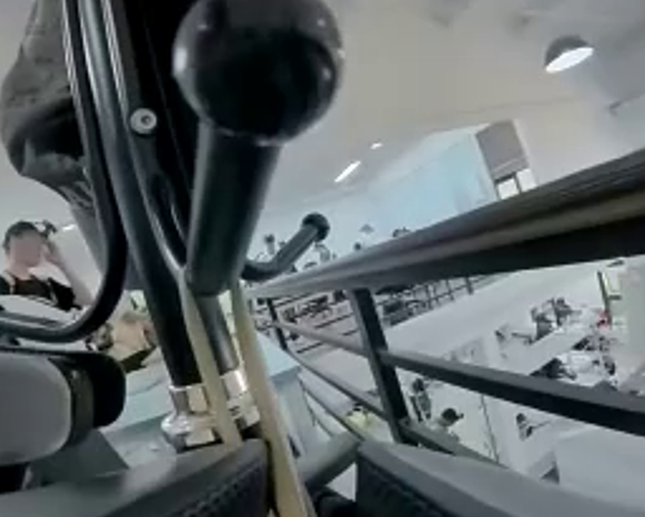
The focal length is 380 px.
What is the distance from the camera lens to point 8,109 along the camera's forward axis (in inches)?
7.26

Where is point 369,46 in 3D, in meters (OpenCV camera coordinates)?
(0.527, -2.381, 3.955)

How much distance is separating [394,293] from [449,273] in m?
3.763

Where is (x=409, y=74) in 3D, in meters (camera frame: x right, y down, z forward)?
(1.055, -2.233, 4.311)

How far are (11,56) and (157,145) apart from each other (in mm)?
3634

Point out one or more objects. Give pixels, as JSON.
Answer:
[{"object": "black ball-tipped hook", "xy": [260, 61]}]

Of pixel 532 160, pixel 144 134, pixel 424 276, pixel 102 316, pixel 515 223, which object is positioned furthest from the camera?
pixel 532 160

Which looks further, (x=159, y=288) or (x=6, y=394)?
(x=159, y=288)

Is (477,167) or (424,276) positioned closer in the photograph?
(424,276)

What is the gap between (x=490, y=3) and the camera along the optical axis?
12.187 ft

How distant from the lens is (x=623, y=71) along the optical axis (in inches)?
179.34

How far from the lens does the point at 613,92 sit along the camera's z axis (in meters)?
4.879

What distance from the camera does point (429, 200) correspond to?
532.3 cm

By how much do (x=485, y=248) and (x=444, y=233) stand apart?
7.4 centimetres

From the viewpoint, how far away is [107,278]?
0.546ft

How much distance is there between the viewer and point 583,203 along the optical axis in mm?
272

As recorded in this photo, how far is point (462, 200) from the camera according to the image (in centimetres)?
532.4

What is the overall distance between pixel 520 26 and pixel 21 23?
5199 mm
